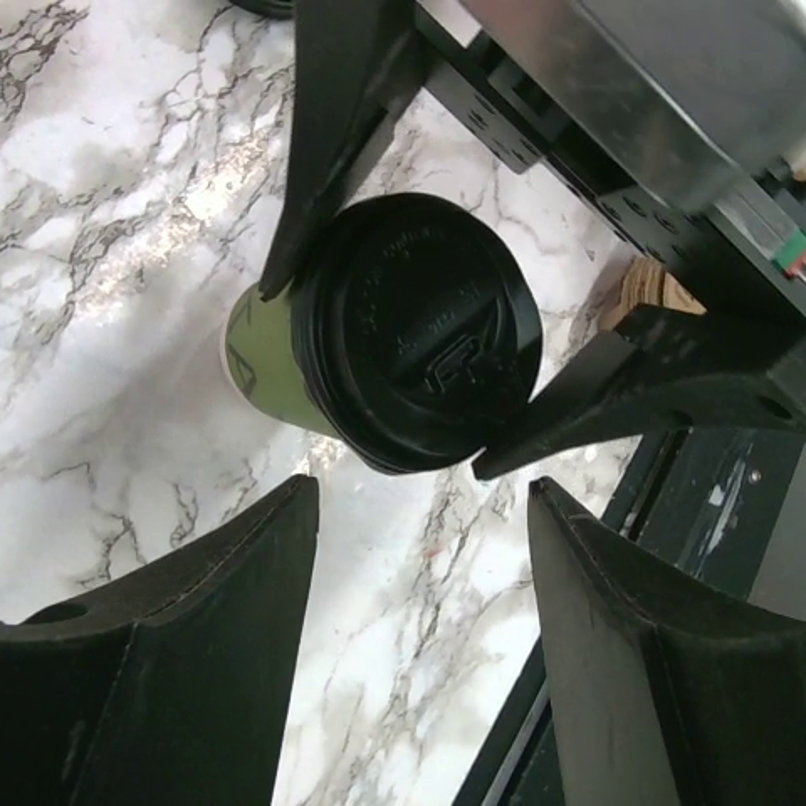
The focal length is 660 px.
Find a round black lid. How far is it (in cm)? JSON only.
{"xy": [417, 328], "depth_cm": 20.2}
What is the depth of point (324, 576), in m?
0.32
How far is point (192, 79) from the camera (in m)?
0.30
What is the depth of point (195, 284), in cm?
29.6
